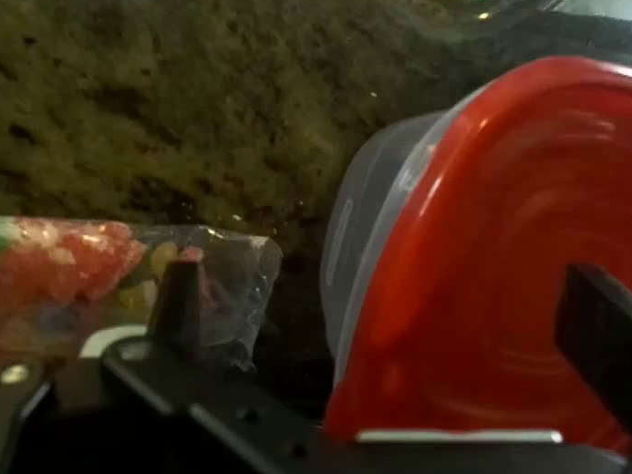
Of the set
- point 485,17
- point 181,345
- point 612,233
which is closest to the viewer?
point 181,345

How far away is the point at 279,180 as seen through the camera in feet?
0.940

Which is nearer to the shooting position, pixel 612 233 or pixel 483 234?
pixel 483 234

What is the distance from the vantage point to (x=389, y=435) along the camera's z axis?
0.104m

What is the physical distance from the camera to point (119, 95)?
0.245 meters

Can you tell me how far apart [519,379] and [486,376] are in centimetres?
1.4

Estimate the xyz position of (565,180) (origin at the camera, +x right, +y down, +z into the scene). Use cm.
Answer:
(8.2, -1.9, 23.1)

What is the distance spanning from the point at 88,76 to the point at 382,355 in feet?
0.473

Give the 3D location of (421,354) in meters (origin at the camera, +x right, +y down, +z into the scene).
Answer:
(0.035, 0.040, 0.233)

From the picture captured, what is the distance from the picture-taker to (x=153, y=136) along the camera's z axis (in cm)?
25.6

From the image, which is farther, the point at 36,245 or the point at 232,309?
the point at 232,309

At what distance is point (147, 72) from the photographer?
246 millimetres

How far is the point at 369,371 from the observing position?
0.222 metres

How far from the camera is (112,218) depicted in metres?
0.262

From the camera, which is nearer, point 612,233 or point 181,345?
point 181,345

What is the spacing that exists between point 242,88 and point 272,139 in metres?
0.025

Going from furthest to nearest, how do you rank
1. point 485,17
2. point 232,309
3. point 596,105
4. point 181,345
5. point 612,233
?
point 485,17 → point 232,309 → point 612,233 → point 596,105 → point 181,345

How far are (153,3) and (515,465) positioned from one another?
203 millimetres

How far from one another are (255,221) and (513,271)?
108 millimetres

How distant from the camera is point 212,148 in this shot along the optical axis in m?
0.268

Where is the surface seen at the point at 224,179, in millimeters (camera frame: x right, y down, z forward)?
(-38, -24, 276)

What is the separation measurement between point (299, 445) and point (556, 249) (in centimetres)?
17.8

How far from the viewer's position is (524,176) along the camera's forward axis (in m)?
0.223
